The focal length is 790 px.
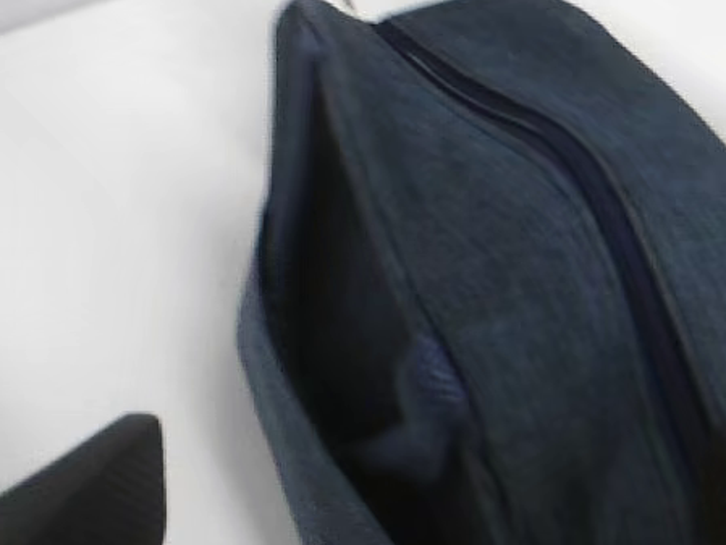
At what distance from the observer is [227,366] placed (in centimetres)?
37.2

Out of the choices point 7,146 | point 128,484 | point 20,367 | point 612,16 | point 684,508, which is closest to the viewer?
point 128,484

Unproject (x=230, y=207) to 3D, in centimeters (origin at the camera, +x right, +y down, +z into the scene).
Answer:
(-7.1, -3.5, 43.5)

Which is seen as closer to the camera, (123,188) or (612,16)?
(123,188)

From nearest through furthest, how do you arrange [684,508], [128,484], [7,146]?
1. [128,484]
2. [684,508]
3. [7,146]

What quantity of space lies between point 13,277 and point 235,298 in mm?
104

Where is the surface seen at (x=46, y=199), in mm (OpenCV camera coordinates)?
(-165, -38, 429)

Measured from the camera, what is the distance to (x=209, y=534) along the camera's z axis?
323 mm

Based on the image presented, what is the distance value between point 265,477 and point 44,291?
0.475 feet

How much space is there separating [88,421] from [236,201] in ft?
0.468

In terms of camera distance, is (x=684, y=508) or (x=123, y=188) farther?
(x=123, y=188)

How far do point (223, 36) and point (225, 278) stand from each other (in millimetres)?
208

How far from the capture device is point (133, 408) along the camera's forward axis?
35.6 centimetres

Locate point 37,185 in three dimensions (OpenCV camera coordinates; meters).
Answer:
(-0.171, -0.047, 0.435)

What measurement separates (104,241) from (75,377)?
8.0 centimetres

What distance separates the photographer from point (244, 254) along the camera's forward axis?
0.415m

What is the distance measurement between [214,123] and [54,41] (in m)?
0.126

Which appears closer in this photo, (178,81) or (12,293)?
(12,293)

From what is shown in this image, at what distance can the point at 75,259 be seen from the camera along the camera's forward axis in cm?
40.5

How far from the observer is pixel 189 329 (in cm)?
38.4

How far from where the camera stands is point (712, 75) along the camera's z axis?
1.803 feet

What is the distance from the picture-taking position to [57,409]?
0.353m

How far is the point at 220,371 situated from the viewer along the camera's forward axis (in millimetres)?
370
